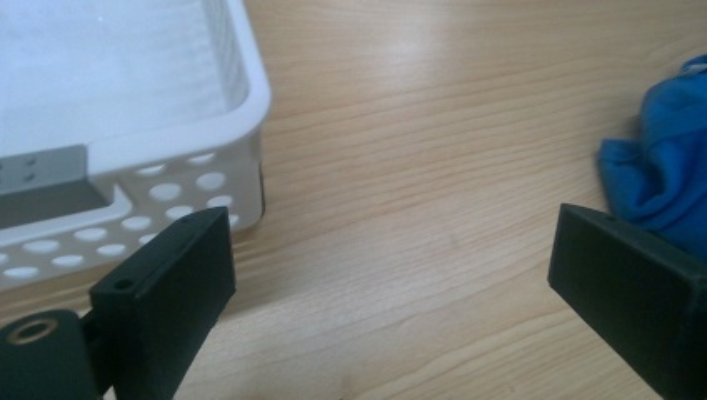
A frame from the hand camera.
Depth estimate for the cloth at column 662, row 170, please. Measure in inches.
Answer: Looks like 6.6 in.
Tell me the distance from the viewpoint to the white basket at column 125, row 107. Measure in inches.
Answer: That's 7.4 in.
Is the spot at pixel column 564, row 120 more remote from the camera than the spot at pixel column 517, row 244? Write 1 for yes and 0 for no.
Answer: 1
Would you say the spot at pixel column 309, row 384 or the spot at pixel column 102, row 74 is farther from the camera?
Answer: The spot at pixel column 102, row 74 is deeper.
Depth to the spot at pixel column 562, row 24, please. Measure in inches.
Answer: Approximately 11.3 in.
